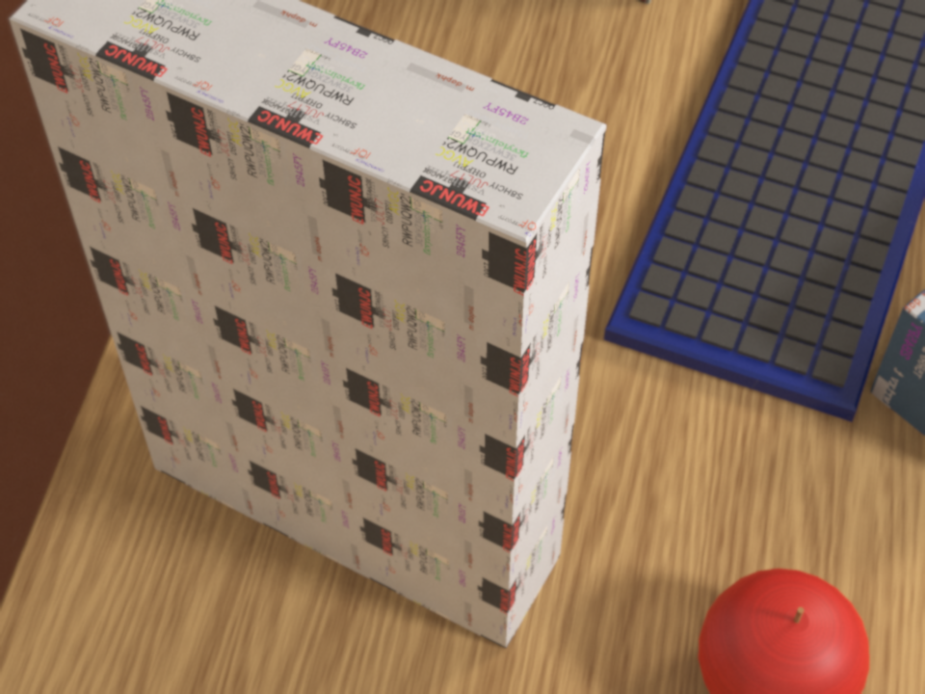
Looking at this photo, what's the depth of the point at 712,296? 81.5 centimetres
If you stretched a string from the box near 333,280 straight to the point at 712,296, how long would it be? 31.7 centimetres
I'd like the distance from the camera to the box near 333,280. 54.8 centimetres
Can you tell if the point at 828,564 is closer to the camera than the point at 46,157? True or false? True
Report the point-to-point distance between the point at 46,157 and the point at 25,143. 3.9 centimetres
